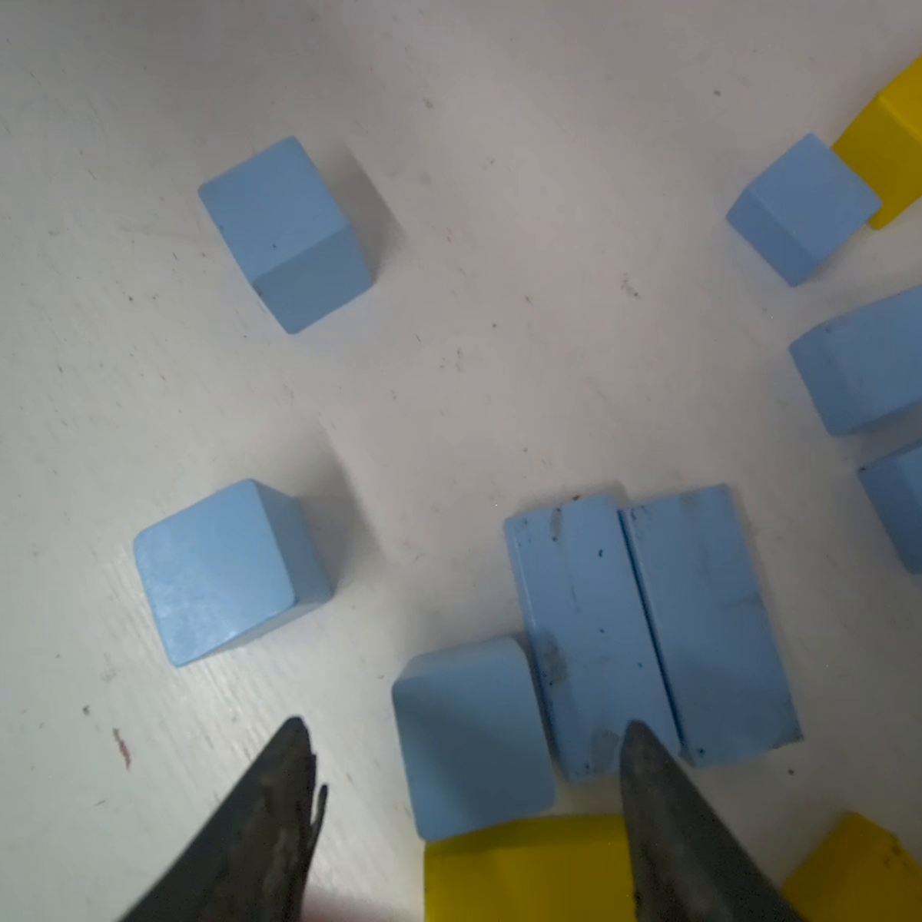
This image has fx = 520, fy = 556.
Q1. Would a hand coming straight in from the left edge of the frame pass the small blue cube at (474, 744)'s horizontal position before reaching the blue brick at (279, 219)'s?
A1. No.

Q2. Turned a quarter turn clockwise, would the small blue cube at (474, 744) sit above the blue brick at (279, 219) in the picture?
A2. No.

Q3. If a horizontal line sweeps up the photo from its bottom edge, which would it touch first, the small blue cube at (474, 744) or the blue brick at (279, 219)?
A3. The small blue cube.

